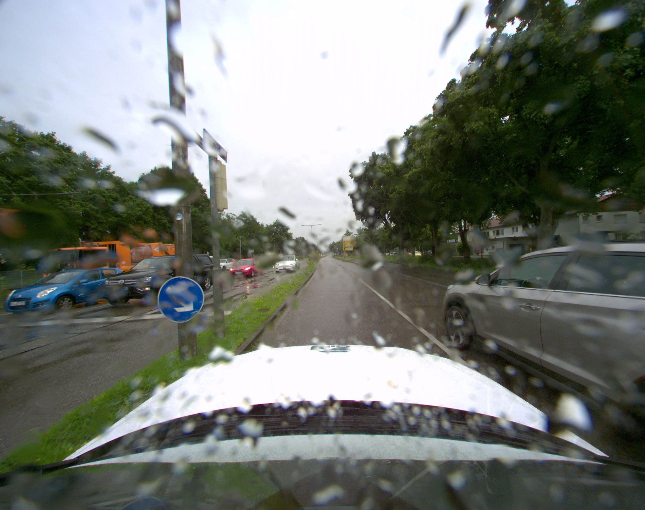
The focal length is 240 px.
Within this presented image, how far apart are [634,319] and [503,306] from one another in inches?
45.7

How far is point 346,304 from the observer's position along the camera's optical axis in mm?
7289

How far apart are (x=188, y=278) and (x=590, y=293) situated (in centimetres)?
428

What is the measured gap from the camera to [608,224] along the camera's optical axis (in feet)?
121

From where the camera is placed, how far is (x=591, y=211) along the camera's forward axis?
29.7 metres

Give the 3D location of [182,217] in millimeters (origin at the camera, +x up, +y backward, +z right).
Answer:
(7176, -48056, -28847)

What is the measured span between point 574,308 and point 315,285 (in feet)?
33.7

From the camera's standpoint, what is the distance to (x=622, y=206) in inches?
1450

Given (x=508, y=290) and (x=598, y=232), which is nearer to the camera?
(x=508, y=290)

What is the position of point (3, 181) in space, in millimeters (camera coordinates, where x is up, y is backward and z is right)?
(6596, -22283, -29869)

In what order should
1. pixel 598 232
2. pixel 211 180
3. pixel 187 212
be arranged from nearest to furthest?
1. pixel 211 180
2. pixel 598 232
3. pixel 187 212

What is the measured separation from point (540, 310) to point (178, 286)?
4.21 metres

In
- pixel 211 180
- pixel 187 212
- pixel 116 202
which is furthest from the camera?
pixel 187 212

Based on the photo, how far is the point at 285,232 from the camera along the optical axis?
2612 inches

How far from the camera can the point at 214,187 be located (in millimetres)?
4127

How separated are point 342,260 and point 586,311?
2670 inches

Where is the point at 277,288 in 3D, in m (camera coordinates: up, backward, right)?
(-1.37, -9.50, -1.95)

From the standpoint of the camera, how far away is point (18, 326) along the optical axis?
25.3ft

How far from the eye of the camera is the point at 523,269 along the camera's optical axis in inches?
110

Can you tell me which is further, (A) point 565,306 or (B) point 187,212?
(B) point 187,212

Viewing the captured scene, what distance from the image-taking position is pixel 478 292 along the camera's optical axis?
342 cm

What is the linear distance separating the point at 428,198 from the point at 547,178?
7.18 meters

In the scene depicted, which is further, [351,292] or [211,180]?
[351,292]
